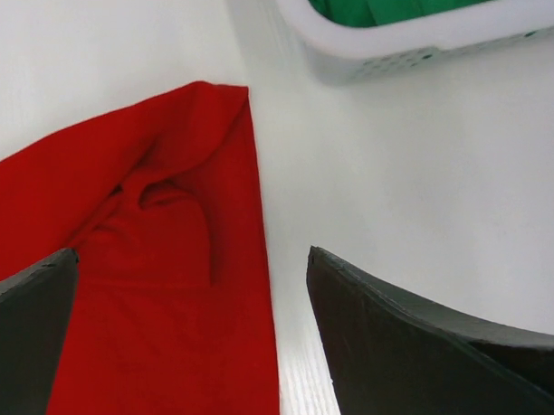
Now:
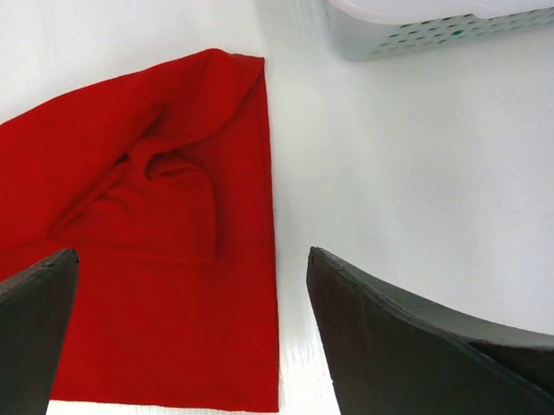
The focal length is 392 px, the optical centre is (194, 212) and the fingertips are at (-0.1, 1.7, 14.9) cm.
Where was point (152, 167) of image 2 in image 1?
[145, 197]
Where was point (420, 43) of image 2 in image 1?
[393, 68]
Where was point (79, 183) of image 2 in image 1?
[75, 216]
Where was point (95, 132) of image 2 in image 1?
[89, 166]
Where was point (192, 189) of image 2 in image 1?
[185, 216]
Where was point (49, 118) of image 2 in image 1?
[45, 154]
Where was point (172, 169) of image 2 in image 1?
[164, 198]
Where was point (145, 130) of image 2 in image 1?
[137, 162]
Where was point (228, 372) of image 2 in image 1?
[229, 394]
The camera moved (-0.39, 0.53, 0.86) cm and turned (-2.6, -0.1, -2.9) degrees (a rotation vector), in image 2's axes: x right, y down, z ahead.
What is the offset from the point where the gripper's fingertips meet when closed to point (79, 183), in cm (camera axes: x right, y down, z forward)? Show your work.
In image 1: (75, 216)
Lens distortion: small
Corrected for the turn = (75, 216) rotated by (2.6, 0.1, 2.9) degrees = (76, 192)
Shift in y = 192 - 183 = 9 px, too small to triangulate
Depth ≈ 25.3 cm
Right of the camera = (x - centre x) · depth / focal length = (79 - 194) · 25.3 / 392 = -7.4 cm
Down from the camera = (y - centre y) · depth / focal length = (183 - 212) · 25.3 / 392 = -1.9 cm
From the fingertips = (right, down, depth) - fingertips = (-7.4, -1.9, 25.3) - (-0.1, 1.7, 14.9) = (-7.3, -3.6, 10.4) cm
Between the fingers? no
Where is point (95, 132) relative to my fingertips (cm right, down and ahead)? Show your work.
In image 1: (89, 166)
Lens distortion: small
Corrected for the turn = (89, 166) rotated by (2.6, 0.1, 2.9) degrees = (92, 143)
Shift in y = 143 - 132 = 11 px
Pixels from centre = 143 - 212 = -69 px
Depth = (focal length · move down - pixels from centre · move ahead) / shift = (392 · 0.53 - (-69) · 0.86) / 11 = (207.76 - (-59.34)) / 11 = 267.1 / 11 = 24.3 cm
Right of the camera = (x - centre x) · depth / focal length = (95 - 194) · 24.3 / 392 = -6.1 cm
Down from the camera = (y - centre y) · depth / focal length = (132 - 212) · 24.3 / 392 = -5.0 cm
From the fingertips = (right, down, depth) - fingertips = (-6.1, -5.0, 24.3) - (-0.1, 1.7, 14.9) = (-6.0, -6.7, 9.4) cm
Between the fingers? no
